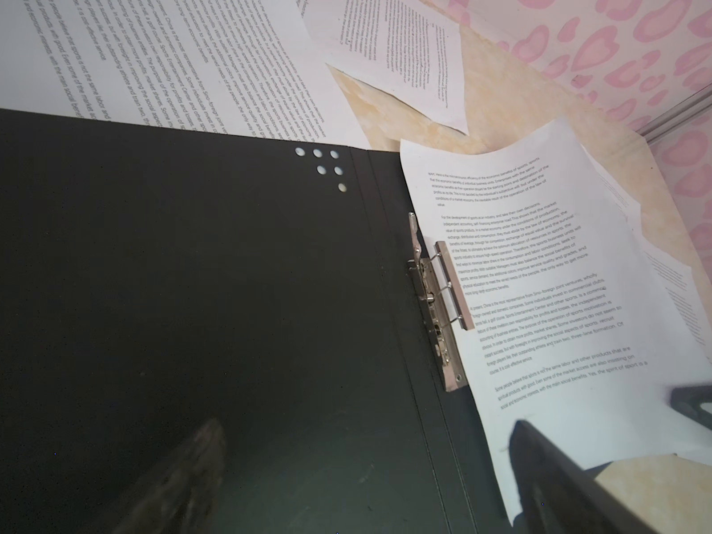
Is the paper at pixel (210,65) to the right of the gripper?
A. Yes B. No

B

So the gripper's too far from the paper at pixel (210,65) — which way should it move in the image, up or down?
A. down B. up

B

